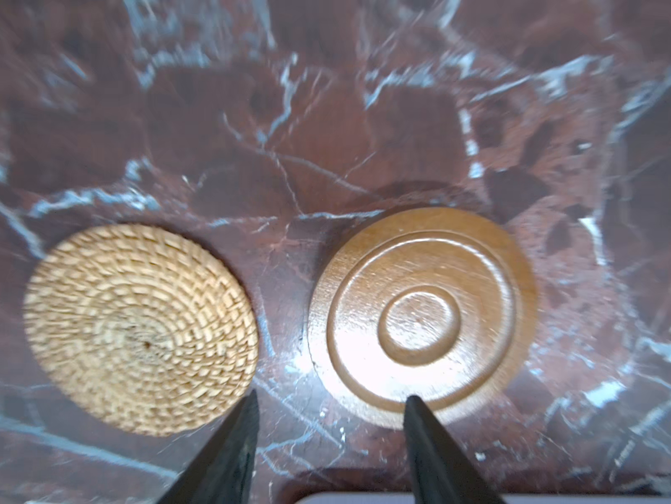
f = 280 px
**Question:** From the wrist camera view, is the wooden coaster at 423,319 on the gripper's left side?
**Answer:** No.

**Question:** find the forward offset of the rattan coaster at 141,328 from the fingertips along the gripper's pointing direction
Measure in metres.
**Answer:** 0.045 metres.

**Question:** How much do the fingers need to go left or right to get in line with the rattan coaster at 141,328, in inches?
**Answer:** Left 3.5 inches.

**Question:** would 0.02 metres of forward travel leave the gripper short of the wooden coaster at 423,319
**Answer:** Yes.

